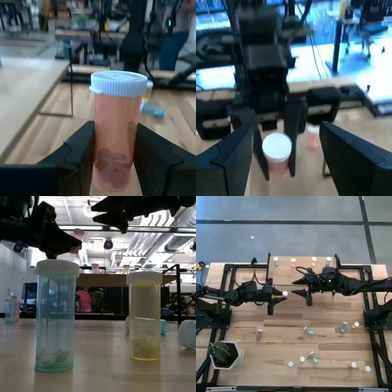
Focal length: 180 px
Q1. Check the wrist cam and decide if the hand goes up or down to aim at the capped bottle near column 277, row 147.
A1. down

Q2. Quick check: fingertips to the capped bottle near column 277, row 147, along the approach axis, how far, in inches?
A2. 1.5

